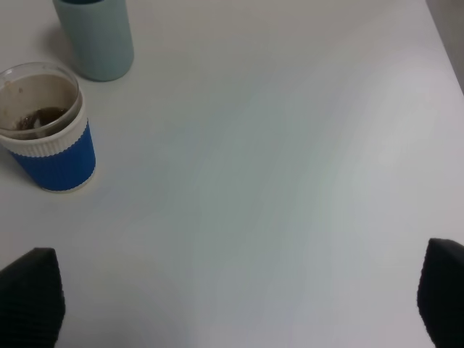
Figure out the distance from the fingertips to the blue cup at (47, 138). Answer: 0.245 meters
